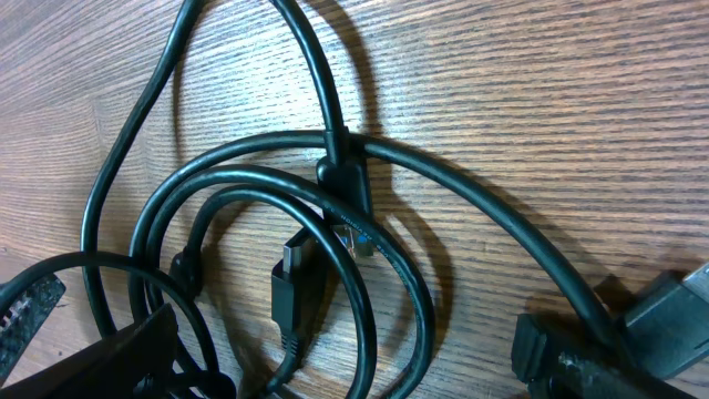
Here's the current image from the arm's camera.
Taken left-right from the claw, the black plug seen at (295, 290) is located 0.018 m to the left.
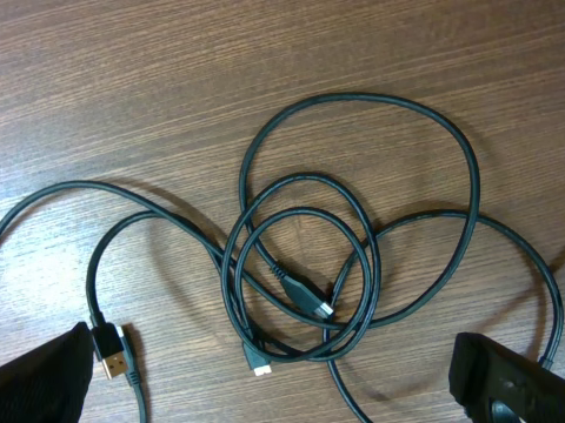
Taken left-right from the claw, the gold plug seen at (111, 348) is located 0.120 m to the left.
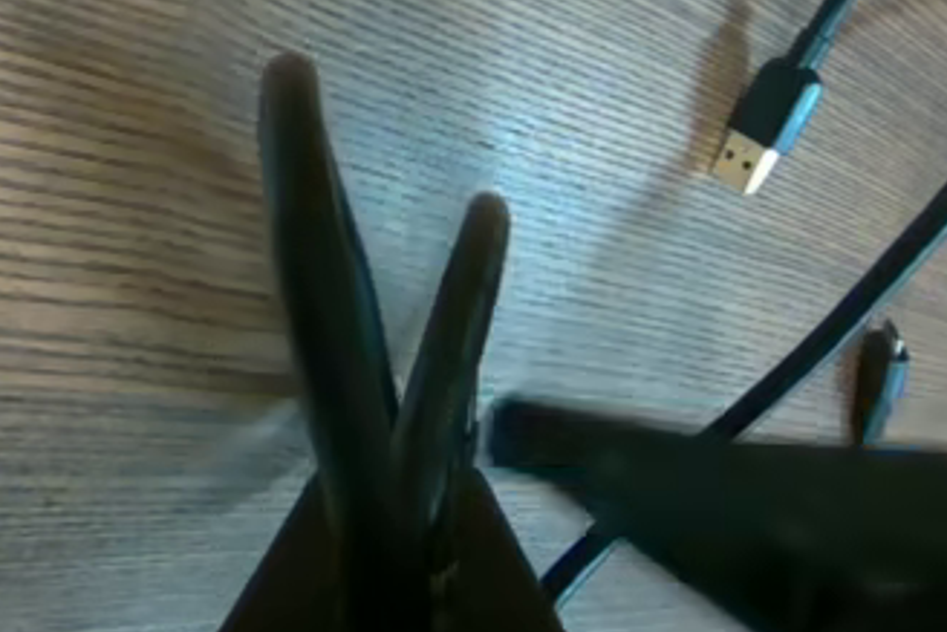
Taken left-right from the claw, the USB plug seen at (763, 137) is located 0.088 m to the right.
